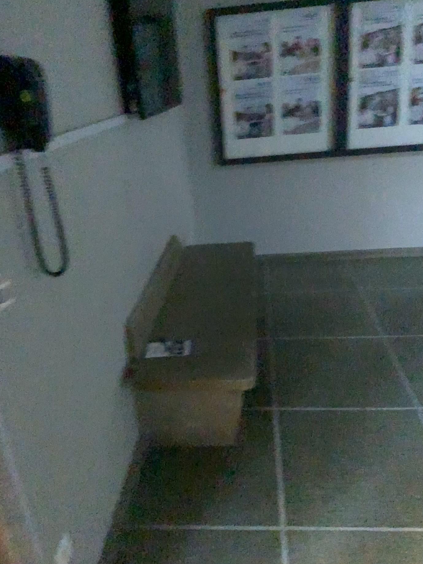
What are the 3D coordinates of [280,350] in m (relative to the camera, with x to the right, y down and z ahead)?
(0.41, 0.41, 2.94)

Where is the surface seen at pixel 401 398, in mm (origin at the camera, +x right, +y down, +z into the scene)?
(946, 578, 2452)

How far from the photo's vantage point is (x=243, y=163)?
403 cm

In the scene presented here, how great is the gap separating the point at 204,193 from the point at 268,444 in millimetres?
2456

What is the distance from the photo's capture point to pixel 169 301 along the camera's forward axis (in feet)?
8.49

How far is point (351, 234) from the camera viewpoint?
4.20 meters

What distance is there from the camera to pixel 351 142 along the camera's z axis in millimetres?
3890

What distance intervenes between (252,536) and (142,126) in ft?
5.97

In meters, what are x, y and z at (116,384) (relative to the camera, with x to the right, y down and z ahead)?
(-0.37, 0.40, 1.93)

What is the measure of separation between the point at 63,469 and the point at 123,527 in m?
0.59

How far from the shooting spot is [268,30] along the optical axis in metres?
3.63

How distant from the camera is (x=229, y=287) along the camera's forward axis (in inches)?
108

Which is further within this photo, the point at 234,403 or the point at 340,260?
the point at 340,260

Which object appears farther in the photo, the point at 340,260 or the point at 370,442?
the point at 340,260

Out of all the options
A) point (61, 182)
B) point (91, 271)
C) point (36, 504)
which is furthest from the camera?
point (91, 271)

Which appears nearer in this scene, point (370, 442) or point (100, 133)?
point (100, 133)

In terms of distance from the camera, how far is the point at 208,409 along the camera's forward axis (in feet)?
7.29

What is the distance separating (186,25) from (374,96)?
5.00 feet

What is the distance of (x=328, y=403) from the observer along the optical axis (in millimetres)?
2457

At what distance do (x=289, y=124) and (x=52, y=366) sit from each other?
311 cm

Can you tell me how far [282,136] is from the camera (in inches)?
155

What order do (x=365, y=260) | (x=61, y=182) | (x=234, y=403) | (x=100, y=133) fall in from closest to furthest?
1. (x=61, y=182)
2. (x=100, y=133)
3. (x=234, y=403)
4. (x=365, y=260)

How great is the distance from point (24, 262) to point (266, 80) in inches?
123
